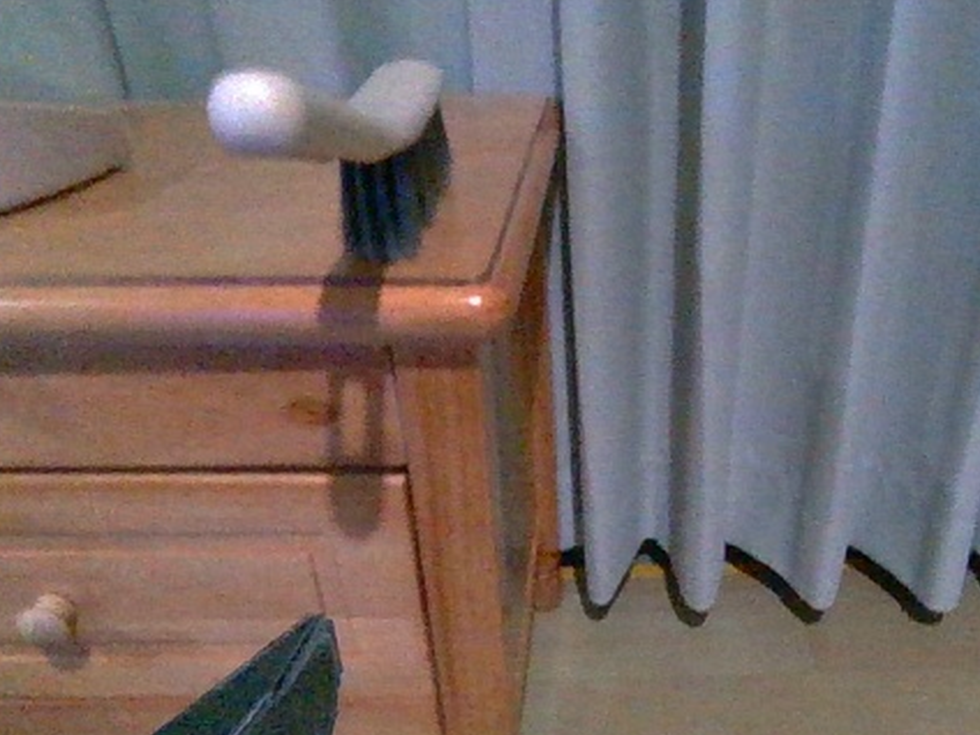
what's the side-to-side gap from the fingers to the brush -> It comes to 10.4 cm to the left.
if the hand moves 63 cm straight ahead, does it still fall short of the brush
Write 1 for yes and 0 for no. -> 0
